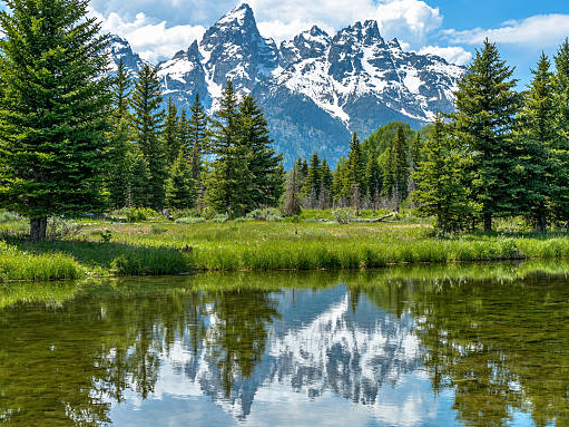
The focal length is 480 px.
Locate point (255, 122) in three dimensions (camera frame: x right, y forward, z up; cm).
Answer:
(-309, 5122, 979)

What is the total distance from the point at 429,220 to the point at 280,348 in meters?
41.5

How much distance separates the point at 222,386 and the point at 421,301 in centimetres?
844

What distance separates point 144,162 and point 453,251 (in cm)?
4227

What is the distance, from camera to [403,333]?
1037cm

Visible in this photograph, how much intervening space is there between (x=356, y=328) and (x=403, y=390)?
3.98 meters

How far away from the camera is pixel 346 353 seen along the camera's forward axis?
9054 millimetres

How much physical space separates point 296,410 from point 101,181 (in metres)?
17.9

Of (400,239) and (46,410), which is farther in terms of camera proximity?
(400,239)

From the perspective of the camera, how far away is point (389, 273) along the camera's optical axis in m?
20.8

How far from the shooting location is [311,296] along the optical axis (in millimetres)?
15582

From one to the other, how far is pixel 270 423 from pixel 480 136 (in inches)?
1237

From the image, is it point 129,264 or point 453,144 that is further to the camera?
point 453,144

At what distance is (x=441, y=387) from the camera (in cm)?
711

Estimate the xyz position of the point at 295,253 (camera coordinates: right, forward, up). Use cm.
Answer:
(52, 2203, -185)

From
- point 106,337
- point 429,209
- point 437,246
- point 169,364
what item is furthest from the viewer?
point 429,209

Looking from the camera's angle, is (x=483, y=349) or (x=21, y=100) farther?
(x=21, y=100)

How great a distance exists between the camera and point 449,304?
1354 centimetres

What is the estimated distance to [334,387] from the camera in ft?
24.2

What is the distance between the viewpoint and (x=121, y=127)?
166ft

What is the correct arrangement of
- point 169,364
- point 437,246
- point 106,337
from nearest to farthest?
1. point 169,364
2. point 106,337
3. point 437,246

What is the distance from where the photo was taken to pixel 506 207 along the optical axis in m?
32.9

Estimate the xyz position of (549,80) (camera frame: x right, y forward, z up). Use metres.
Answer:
(22.21, 39.31, 11.11)
